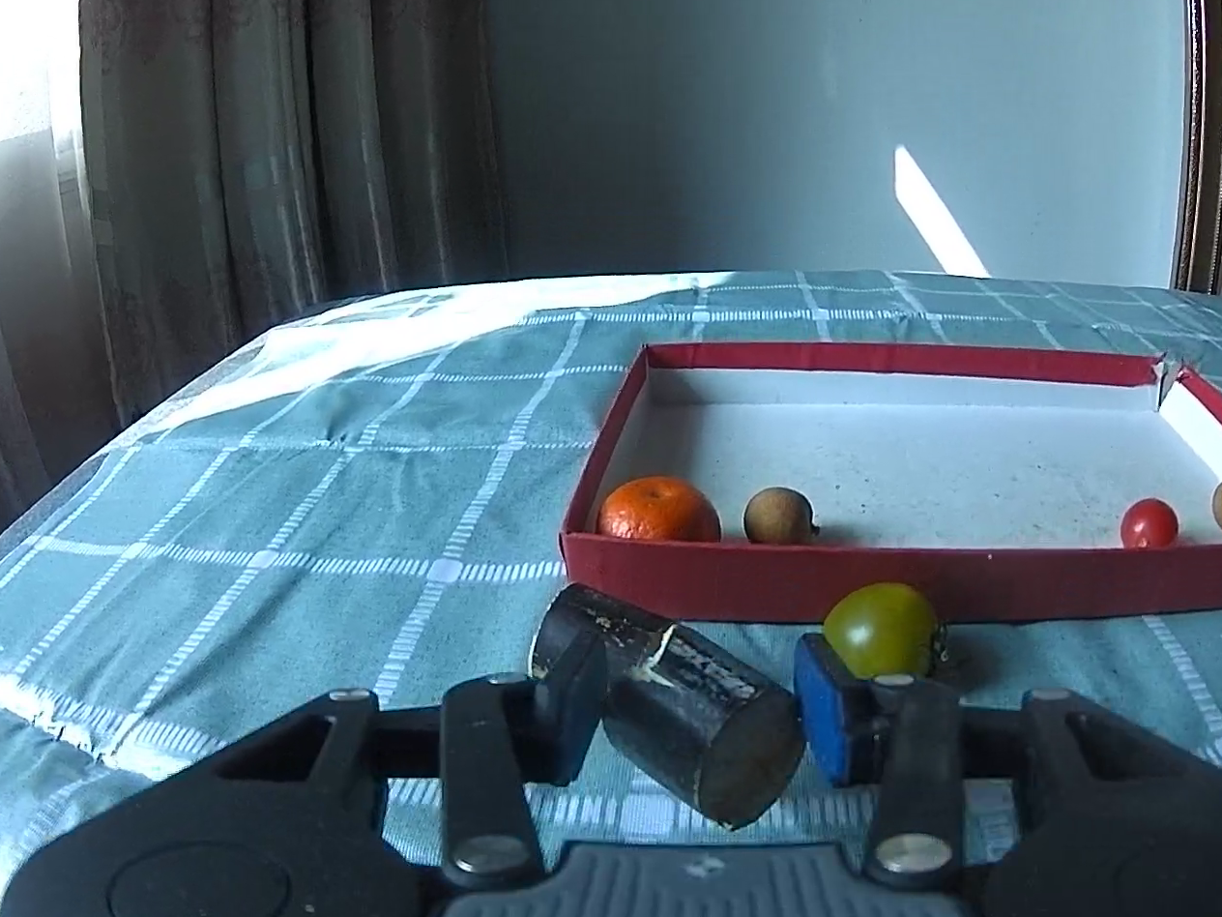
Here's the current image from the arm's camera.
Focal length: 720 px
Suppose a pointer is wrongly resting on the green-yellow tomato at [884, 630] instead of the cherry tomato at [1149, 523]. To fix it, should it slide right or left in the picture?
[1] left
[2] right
[2]

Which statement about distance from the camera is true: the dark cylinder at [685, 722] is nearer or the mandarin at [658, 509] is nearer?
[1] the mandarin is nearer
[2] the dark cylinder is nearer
[2]

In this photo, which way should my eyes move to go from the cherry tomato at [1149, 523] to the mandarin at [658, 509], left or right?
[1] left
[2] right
[1]

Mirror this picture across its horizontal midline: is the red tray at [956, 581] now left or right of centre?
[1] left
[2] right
[2]

